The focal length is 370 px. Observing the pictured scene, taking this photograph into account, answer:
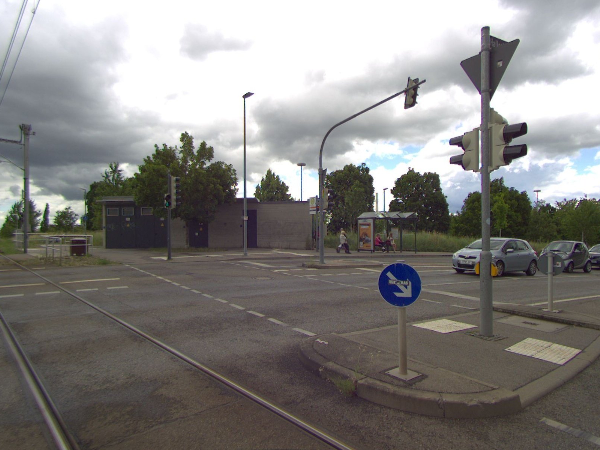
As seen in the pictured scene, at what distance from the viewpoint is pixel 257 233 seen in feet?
90.2

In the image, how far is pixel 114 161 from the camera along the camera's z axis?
3674 cm

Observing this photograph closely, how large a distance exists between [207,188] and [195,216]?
6.95ft

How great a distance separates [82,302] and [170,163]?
1798 centimetres

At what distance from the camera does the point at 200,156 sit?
24179 millimetres

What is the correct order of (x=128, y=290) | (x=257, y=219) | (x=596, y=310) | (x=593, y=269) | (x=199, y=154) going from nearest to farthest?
(x=596, y=310)
(x=128, y=290)
(x=593, y=269)
(x=199, y=154)
(x=257, y=219)

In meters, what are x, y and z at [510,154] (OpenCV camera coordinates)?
(2.85, -0.92, 5.16)

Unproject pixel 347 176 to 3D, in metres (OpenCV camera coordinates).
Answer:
(5.33, -5.33, 42.64)

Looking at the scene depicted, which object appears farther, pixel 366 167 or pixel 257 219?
pixel 366 167

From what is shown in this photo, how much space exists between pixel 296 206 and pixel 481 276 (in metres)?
22.2

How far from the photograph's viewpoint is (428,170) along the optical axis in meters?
45.7

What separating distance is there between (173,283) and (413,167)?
41.2 meters

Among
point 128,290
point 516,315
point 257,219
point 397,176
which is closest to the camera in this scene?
point 516,315

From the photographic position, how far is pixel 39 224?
57.3 m

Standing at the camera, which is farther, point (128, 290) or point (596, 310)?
point (128, 290)

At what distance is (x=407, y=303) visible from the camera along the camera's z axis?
140 inches

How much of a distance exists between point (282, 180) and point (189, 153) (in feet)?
78.6

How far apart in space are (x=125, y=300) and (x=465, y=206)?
158 feet

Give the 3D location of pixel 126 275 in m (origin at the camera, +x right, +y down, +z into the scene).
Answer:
(-5.96, 1.65, 12.37)

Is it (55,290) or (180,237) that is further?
(180,237)

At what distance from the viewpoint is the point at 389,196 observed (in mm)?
46166

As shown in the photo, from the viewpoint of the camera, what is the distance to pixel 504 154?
5193mm

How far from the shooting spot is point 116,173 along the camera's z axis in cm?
3703
